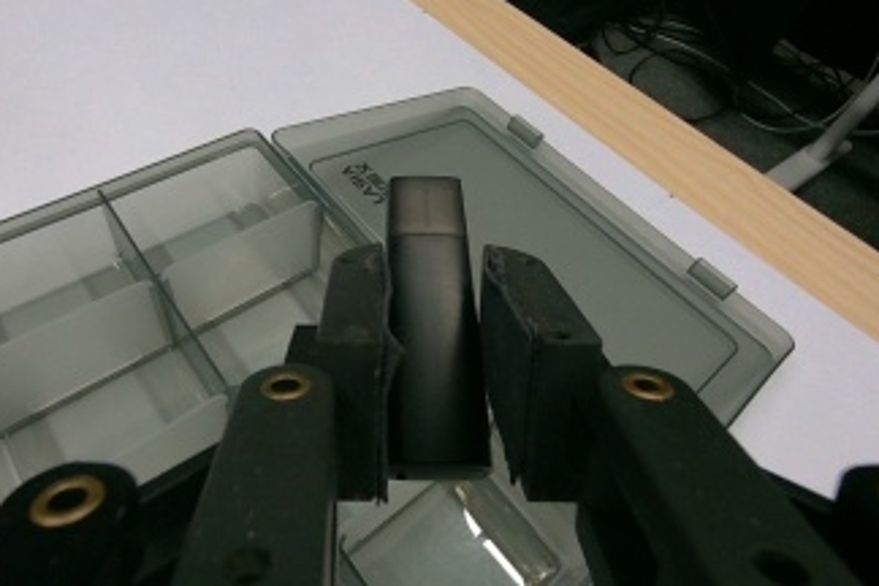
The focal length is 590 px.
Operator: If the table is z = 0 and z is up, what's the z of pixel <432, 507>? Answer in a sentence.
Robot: Its height is 0 millimetres.
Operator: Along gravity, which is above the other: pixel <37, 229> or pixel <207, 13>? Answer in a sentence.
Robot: Pixel <37, 229> is higher.
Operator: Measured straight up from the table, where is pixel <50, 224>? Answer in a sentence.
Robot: Its height is 36 millimetres.
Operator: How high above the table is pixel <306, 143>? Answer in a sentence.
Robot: Its height is 21 millimetres.
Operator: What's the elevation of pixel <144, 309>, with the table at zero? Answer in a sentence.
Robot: It's 31 millimetres up.
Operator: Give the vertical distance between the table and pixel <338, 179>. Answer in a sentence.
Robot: Its height is 19 millimetres.
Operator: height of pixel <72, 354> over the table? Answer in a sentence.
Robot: Its height is 25 millimetres.
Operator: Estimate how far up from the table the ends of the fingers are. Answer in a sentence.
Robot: The drop is 110 millimetres.
